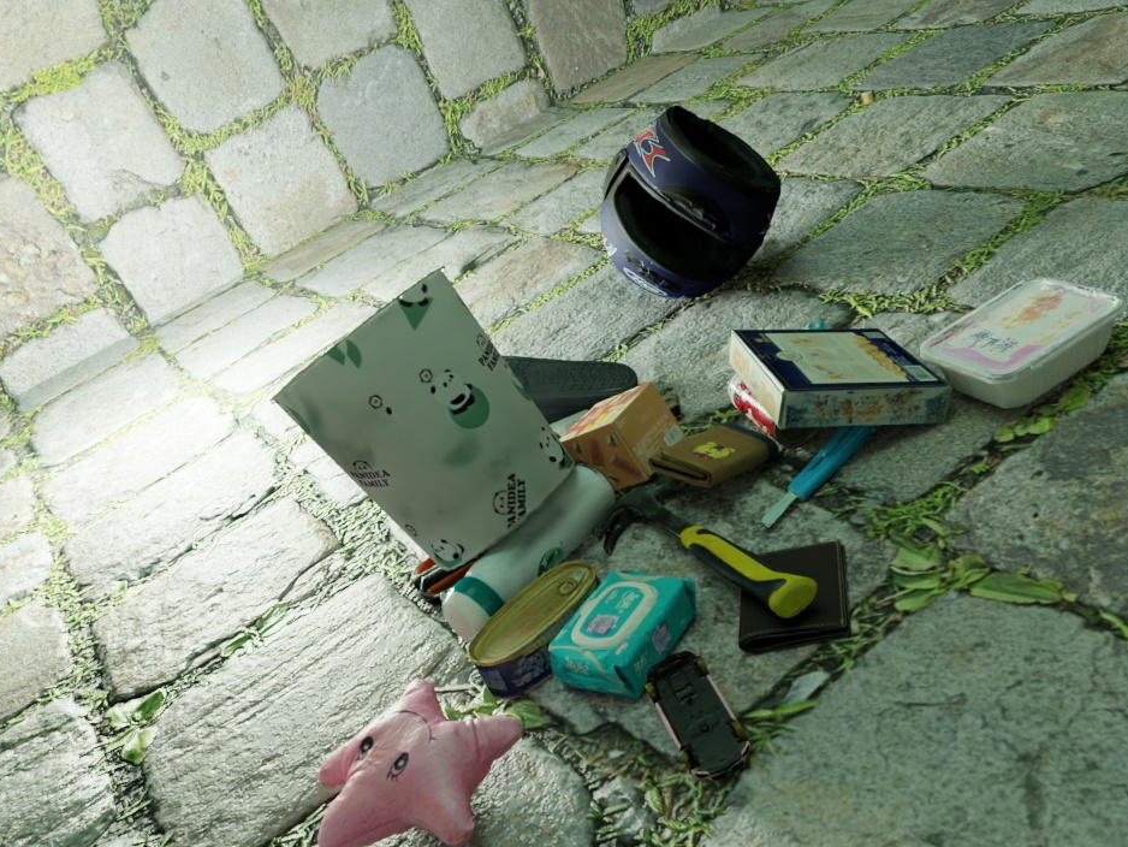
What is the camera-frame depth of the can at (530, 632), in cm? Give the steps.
Edges: (482, 681), (597, 573)
Actual span across the line of sight ≈ 14.8 cm
Span in the image = √((597 - 482)² + (681 - 573)²) = 158 px
Focal length ≈ 1100 px
Distance = focal length × actual span / span in the image = 1100 × 14.8 / 158 = 103.0 cm
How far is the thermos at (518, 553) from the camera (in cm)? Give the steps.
Edges: (450, 627), (606, 478)
Actual span across the line of sight ≈ 22.3 cm
Span in the image = √((606 - 450)² + (627 - 478)²) = 216 px
Distance = focal length × actual span / span in the image = 1100 × 22.3 / 216 = 113.6 cm
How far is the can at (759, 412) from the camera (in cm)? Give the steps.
Edges: (729, 381), (811, 441)
Actual span across the line of sight ≈ 11.4 cm
Span in the image = √((811 - 729)² + (441 - 381)²) = 102 px
Distance = focal length × actual span / span in the image = 1100 × 11.4 / 102 = 122.9 cm
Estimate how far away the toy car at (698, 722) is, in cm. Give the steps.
Edges: (665, 658), (731, 773)
Actual span across the line of sight ≈ 10.5 cm
Span in the image = √((731 - 665)² + (773 - 658)²) = 133 px
Distance = focal length × actual span / span in the image = 1100 × 10.5 / 133 = 86.8 cm
